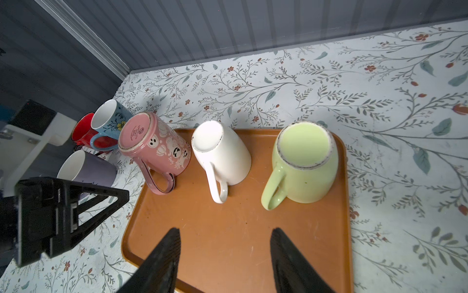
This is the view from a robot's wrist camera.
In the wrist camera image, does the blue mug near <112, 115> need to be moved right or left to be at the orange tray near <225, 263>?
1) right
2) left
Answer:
1
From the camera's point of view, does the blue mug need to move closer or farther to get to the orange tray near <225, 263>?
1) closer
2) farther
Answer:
1
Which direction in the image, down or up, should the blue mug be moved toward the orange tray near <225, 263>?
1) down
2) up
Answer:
1
